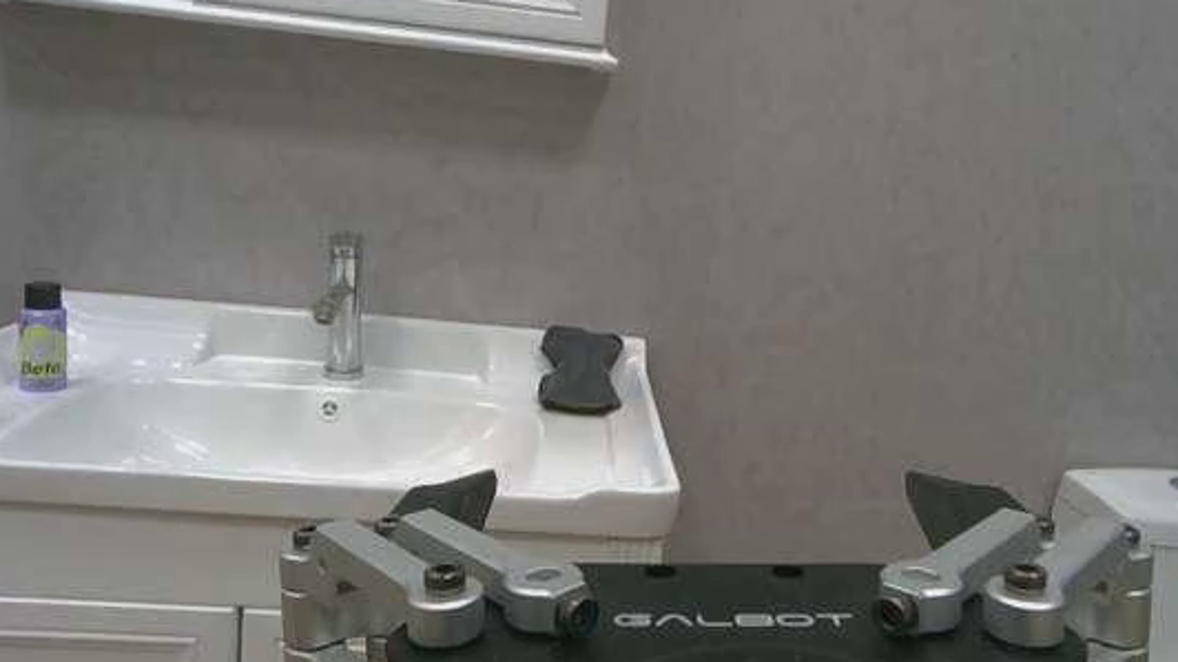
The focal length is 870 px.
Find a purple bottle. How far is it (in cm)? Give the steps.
Location: (43, 315)
Edges: (42, 282), (42, 390)
Size in pixels = 390 - 282 = 108 px
Physical size ≈ 12.4 cm
Distance = focal length × physical size / size in pixels = 870 × 12.4 / 108 = 99.9 cm
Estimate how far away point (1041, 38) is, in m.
1.21
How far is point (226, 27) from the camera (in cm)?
111.7
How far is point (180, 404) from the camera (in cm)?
107.0
